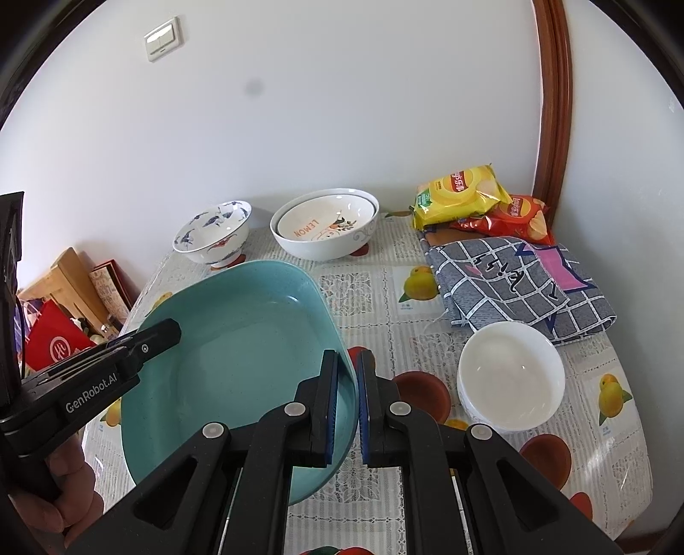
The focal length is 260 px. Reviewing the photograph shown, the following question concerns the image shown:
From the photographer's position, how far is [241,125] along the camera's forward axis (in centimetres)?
42.7

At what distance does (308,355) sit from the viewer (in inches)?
5.45

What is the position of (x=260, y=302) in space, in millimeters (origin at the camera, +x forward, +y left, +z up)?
(161, 55, -7)

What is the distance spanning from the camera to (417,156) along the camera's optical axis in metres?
0.484

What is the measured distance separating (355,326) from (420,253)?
0.590ft

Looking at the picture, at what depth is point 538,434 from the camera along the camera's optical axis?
20.1 cm

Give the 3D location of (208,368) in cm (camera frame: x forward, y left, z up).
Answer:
(14.2, 8.6, -4.8)

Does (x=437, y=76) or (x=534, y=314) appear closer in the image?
(x=534, y=314)

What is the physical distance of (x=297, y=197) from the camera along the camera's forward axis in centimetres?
54.3

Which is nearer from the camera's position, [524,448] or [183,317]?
[183,317]

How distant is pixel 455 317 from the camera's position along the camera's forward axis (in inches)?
12.15

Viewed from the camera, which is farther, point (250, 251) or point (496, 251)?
point (250, 251)

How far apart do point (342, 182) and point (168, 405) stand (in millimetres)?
509

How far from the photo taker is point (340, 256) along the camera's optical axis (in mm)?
447

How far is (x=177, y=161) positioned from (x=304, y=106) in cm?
31.6

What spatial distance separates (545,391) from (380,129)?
1.667 ft

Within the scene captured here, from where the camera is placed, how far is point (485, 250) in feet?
1.153
